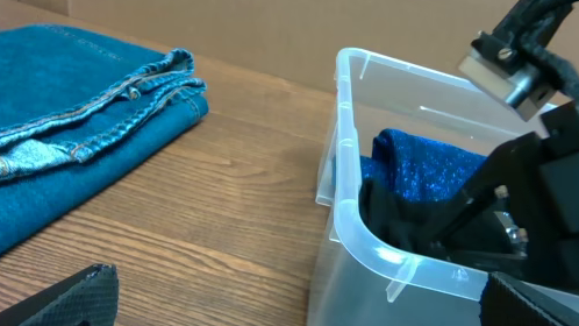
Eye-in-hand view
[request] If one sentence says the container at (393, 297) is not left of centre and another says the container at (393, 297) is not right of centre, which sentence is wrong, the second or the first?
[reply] The second
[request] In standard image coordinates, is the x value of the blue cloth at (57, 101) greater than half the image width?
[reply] No
